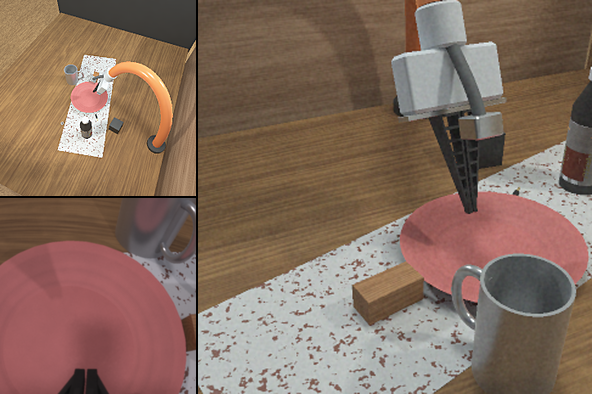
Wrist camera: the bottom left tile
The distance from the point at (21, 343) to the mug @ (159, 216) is 17.2 cm.
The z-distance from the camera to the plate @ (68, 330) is 14.1 cm.
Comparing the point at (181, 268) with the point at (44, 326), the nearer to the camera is the point at (44, 326).
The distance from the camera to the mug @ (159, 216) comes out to 12.9 cm.
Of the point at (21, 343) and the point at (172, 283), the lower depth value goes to the point at (21, 343).
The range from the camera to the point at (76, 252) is 16.2 cm.
